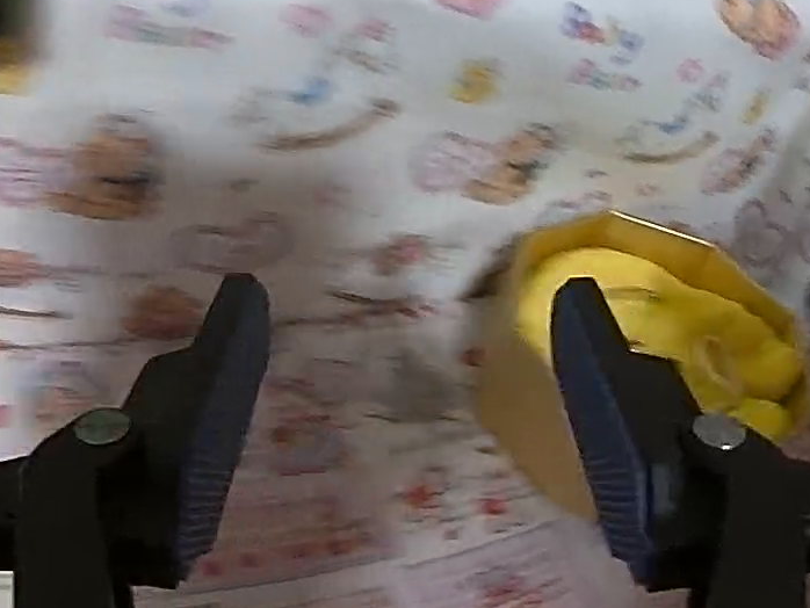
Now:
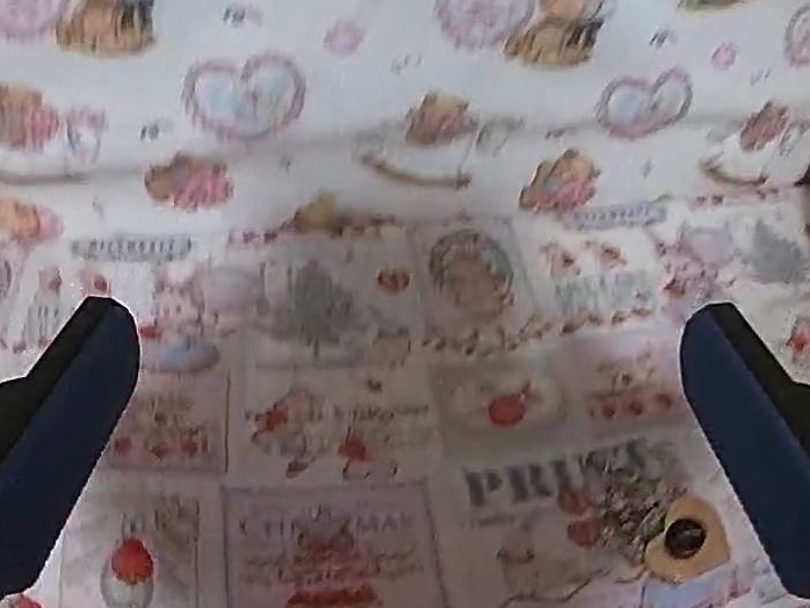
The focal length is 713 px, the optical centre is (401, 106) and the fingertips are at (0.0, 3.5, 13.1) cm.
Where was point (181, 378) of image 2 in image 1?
out of view
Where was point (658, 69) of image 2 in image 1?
[243, 213]
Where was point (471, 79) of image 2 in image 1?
[26, 233]
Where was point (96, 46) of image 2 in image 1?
out of view
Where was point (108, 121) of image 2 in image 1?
out of view
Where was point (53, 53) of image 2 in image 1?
out of view
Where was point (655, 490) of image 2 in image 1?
out of view
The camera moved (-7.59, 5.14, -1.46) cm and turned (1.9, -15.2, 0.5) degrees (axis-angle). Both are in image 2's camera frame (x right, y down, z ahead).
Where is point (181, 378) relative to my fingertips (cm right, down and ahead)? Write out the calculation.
Same point in image 1: out of view, so can't triangulate
Depth ≈ 19.1 cm
Right of the camera ≈ -6.5 cm
Down from the camera ≈ 8.0 cm
Offset = (right, down, depth) - fingertips = (-6.5, 8.0, 19.1) - (0.0, 3.5, 13.1) = (-6.5, 4.5, 6.0) cm
Between the fingers? no
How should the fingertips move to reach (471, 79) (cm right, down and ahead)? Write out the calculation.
Same point in image 1: (26, 233)
Lens distortion: too large to triangulate
Depth ≈ 21.6 cm
Right of the camera = (x - centre x) * depth / focal length = (471 - 401) * 21.6 / 713 = 2.1 cm
Down from the camera = (y - centre y) * depth / focal length = (79 - 106) * 21.6 / 713 = -0.8 cm
Offset = (right, down, depth) - fingertips = (2.1, -0.8, 21.6) - (0.0, 3.5, 13.1) = (2.1, -4.3, 8.5) cm
Between the fingers? no
